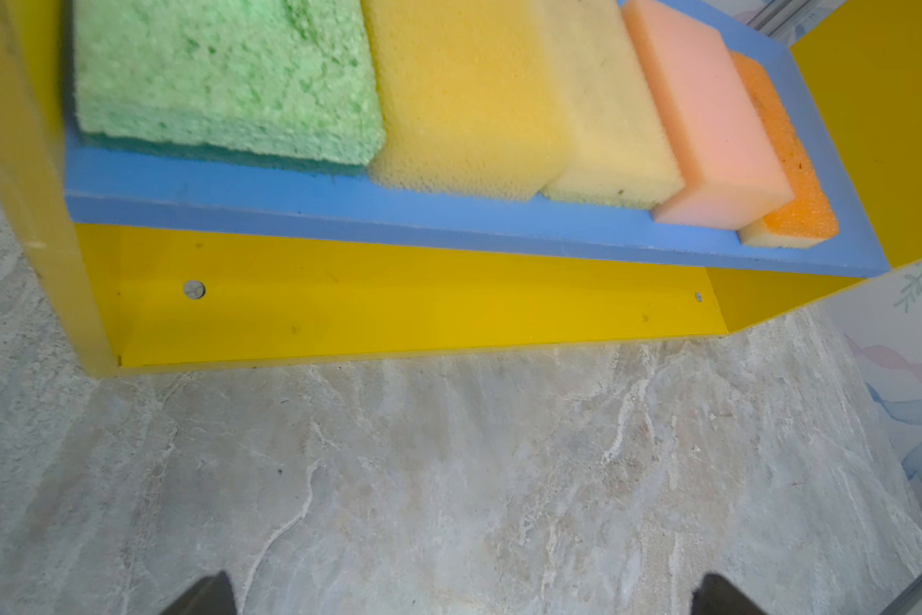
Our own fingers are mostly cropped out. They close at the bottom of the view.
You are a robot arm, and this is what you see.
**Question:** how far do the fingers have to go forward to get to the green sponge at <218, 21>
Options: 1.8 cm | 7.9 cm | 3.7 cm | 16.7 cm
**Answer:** 7.9 cm

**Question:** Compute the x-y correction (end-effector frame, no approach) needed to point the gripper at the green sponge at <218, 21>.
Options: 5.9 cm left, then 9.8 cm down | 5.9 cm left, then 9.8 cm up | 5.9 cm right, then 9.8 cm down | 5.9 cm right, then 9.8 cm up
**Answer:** 5.9 cm left, then 9.8 cm up

